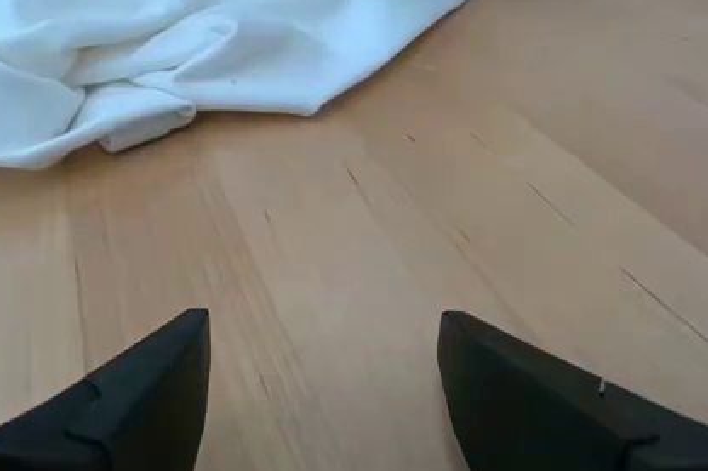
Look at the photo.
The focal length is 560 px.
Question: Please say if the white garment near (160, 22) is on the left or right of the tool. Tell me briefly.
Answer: Left, judging by the image.

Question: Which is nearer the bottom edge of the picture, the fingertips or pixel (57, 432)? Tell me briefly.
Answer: Pixel (57, 432) is closer to the bottom edge than the fingertips.

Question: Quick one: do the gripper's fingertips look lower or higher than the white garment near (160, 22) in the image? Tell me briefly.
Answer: The gripper's fingertips are lower in the image.

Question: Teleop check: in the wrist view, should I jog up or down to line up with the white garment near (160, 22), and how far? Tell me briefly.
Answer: Estimate: 0.061 metres up.

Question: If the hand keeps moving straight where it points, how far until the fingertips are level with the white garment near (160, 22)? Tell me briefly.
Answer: 0.135 metres along the approach axis.

